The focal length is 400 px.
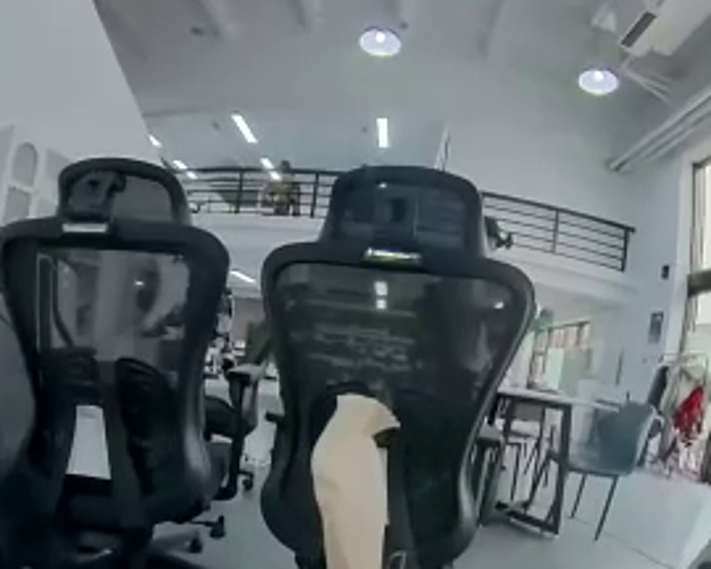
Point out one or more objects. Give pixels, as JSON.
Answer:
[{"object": "long tan paper-wrapped toothbrush", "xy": [354, 543]}]

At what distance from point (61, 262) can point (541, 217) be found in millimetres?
6289

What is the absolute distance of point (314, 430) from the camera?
791 millimetres

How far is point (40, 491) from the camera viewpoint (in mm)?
653

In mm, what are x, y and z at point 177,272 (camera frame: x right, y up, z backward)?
(-346, 37, -766)

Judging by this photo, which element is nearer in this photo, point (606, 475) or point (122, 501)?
point (122, 501)

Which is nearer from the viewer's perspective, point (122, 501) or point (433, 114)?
point (122, 501)

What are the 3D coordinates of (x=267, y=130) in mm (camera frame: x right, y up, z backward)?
(-1302, 2389, -6225)

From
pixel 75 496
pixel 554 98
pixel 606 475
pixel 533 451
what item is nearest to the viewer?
pixel 75 496

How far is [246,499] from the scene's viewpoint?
1727mm

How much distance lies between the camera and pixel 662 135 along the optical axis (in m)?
4.890

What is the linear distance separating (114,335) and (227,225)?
5.532 m

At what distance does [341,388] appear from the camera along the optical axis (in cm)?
79.0

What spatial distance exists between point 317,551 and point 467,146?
622.0 cm

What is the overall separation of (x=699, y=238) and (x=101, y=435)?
6.469 metres

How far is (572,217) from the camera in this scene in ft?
19.381

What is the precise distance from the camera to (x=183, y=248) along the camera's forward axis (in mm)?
761

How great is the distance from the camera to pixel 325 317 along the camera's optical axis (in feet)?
2.542
